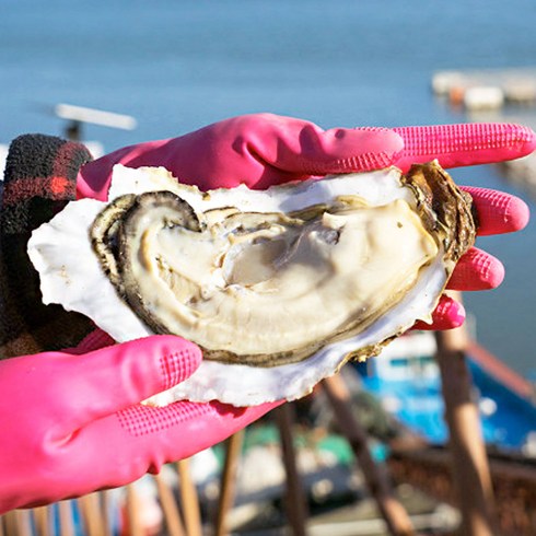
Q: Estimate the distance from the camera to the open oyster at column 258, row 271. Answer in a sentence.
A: The estimated depth of the open oyster at column 258, row 271 from the camera is 70.7 cm.
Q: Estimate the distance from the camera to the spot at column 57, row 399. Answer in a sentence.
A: The spot at column 57, row 399 lies at roughly 59.8 cm from the camera.
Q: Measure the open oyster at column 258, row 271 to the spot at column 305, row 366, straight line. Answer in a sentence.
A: The vector from the open oyster at column 258, row 271 to the spot at column 305, row 366 has a length of 6.5 cm.
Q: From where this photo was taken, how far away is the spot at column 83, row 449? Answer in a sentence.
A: The distance between the lens and the spot at column 83, row 449 is 60.7 cm.
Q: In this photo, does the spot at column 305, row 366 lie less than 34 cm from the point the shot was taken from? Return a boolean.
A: False
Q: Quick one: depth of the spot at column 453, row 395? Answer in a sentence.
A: The spot at column 453, row 395 appears at a camera distance of 89.2 cm.
